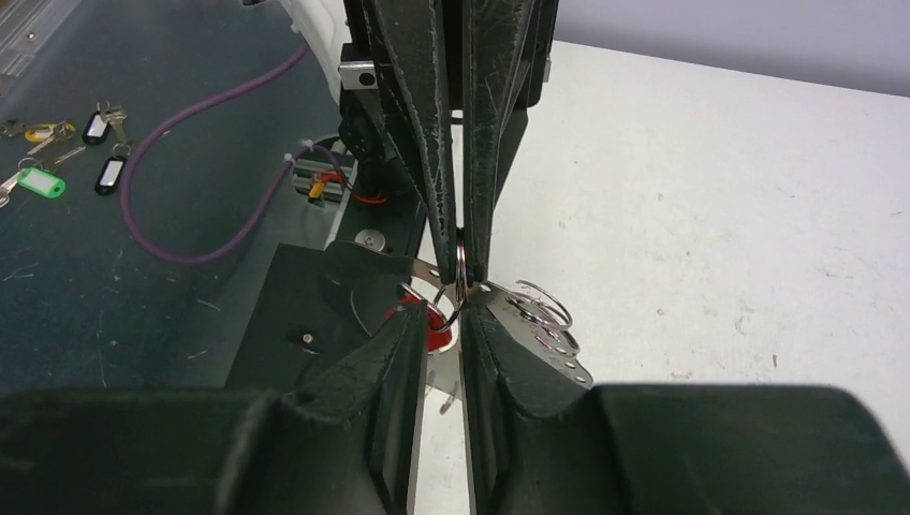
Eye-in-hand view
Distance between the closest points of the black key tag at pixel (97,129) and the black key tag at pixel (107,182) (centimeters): 2.9
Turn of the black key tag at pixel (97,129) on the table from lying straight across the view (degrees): 84
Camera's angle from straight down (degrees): 27
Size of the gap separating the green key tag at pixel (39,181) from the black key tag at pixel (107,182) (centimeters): 3.2
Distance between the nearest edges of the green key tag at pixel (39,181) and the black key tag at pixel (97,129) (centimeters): 4.8
